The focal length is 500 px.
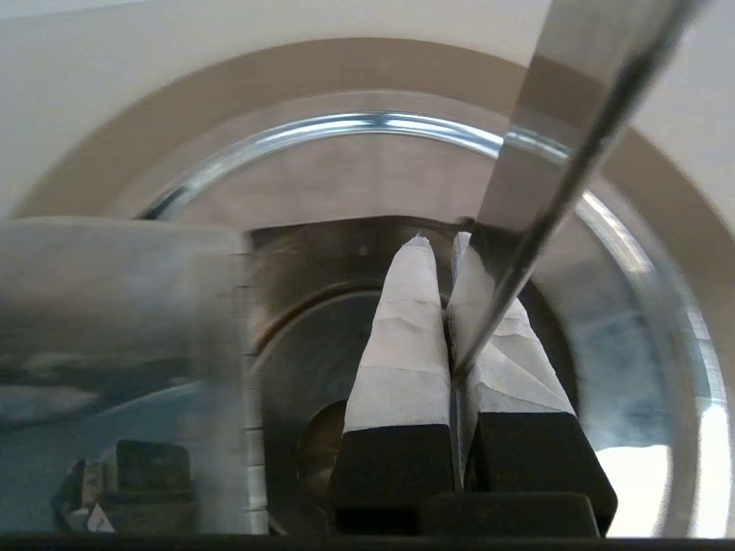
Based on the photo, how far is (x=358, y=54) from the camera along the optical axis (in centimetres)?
21.0

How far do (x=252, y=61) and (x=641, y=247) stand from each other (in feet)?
0.57

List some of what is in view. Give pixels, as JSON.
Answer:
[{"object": "stainless lid", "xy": [69, 305]}]

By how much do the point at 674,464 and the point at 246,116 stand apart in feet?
0.67

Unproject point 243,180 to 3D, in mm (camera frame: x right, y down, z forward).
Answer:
(-47, -36, 194)

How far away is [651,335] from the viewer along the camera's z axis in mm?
176

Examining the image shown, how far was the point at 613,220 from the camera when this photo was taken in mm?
189

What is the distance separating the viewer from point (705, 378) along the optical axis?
17.0 centimetres

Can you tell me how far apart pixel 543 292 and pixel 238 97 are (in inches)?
5.68

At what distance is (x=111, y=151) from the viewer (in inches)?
7.77

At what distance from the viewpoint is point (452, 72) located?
206 mm

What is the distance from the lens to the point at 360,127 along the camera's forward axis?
19.8cm

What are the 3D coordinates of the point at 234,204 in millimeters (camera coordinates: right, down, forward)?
(-50, -27, 193)

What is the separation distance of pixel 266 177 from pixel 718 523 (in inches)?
7.98

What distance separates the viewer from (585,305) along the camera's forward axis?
0.605 feet
